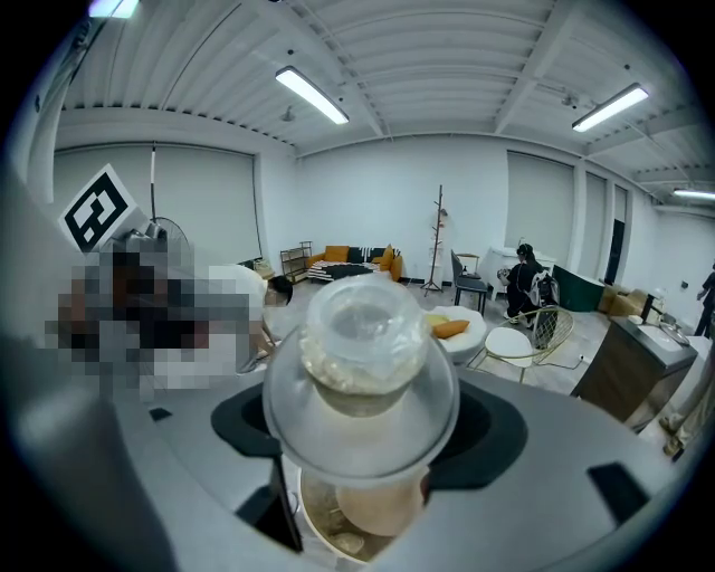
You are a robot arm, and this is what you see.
Please tell me the depth of the spot at pixel <256, 182> as seen from the camera. Measure in centimeters. 253 centimetres
Say which is more distant from the camera: the spot at pixel <354, 273> or the spot at pixel <465, 327>. The spot at pixel <354, 273>
Depth of the spot at pixel <323, 274> from the viewer in centimeters? 302 centimetres
If I'm looking through this camera, how far away is the spot at pixel <330, 175> in centimeters? 303 centimetres
Where along the depth axis is the spot at pixel <236, 211>, counting from the camera in centimeters? 237 centimetres
please estimate depth for the spot at pixel <419, 172>
Measure in centimeters. 248 centimetres
What's the spatial distance between the spot at pixel <236, 211> and the spot at pixel <354, 273> in centimeters? 232 centimetres
